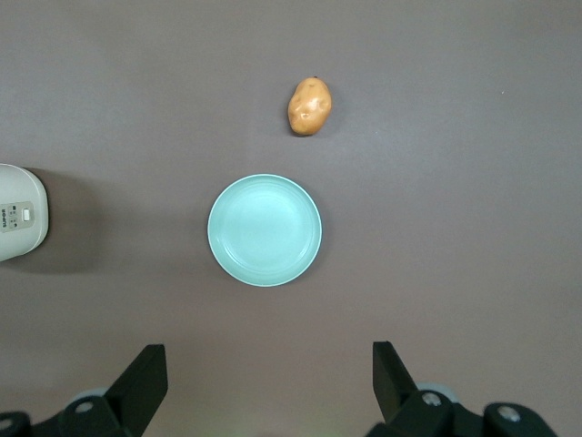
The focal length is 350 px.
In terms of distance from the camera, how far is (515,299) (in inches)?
25.53

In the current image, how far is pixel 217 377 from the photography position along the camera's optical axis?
2.211 ft

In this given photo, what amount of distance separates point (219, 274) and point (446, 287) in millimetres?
421

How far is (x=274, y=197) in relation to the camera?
24.30 inches

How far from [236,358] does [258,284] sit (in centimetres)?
16.2

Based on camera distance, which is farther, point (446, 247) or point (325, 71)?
point (446, 247)

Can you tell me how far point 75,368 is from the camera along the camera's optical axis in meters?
0.674

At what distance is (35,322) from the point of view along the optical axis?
66.2 cm

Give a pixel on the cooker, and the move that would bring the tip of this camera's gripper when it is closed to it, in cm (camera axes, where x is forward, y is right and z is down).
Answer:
(21, 223), offset (39.9, -42.7, -4.7)

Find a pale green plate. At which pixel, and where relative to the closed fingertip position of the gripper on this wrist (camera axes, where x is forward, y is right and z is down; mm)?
[265, 231], offset (471, -44, -31)

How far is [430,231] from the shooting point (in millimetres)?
633

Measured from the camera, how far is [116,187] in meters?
0.627

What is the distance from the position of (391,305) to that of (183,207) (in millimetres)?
423

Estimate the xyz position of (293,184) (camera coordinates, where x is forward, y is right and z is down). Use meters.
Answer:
(0.599, -0.003, -0.060)

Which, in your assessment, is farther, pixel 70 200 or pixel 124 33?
pixel 70 200

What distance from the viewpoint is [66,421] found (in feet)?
0.293

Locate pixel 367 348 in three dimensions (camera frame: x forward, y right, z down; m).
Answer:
(0.663, 0.138, 0.245)

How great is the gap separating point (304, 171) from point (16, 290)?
584mm
